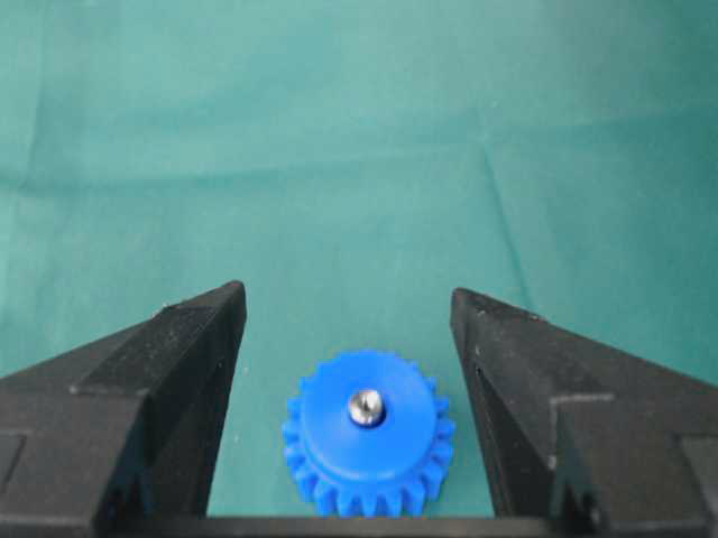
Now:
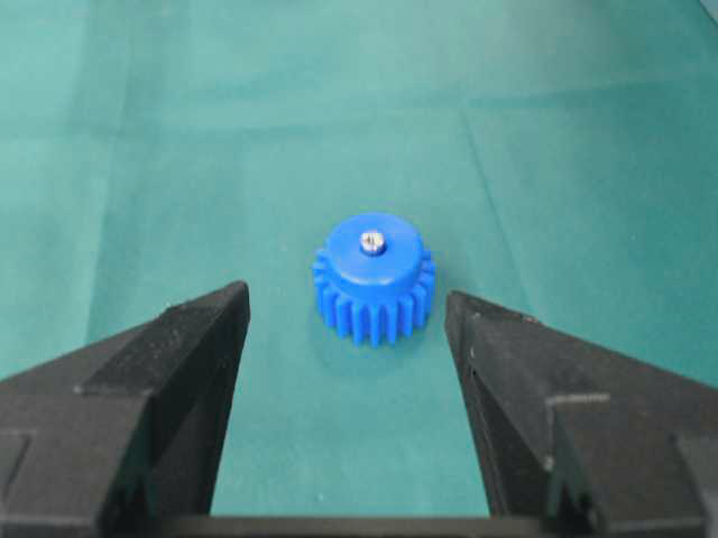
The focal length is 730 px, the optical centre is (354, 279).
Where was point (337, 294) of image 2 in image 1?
[316, 477]
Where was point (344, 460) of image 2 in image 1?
out of view
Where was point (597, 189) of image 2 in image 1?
[666, 274]
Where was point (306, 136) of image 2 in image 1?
[276, 188]
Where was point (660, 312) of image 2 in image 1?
out of view
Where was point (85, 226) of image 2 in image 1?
out of view
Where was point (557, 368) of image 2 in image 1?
on the gripper
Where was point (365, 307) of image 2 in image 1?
[356, 498]
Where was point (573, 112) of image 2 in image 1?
[630, 152]
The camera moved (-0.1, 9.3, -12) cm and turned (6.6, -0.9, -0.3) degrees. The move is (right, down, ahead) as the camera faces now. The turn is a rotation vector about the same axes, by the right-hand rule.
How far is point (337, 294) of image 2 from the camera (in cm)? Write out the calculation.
In image 1: (316, 477)
Lens distortion: small
Without the rotation = (316, 477) rotated by (-6.6, 0.9, 0.3) degrees = (325, 570)
Disparity in y = 570 - 294 = 276 px
Pixels from centre = 570 - 279 = 291 px
Depth = (focal length · move down - pixels from centre · move ahead) / disparity = (730 · 9.3 - 291 · (-12)) / 276 = (6789 - (-3492)) / 276 = 10281 / 276 = 37.2 cm
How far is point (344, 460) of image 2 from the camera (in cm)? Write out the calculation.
In image 1: out of view, so can't triangulate
Depth by eye ≈ 34.6 cm
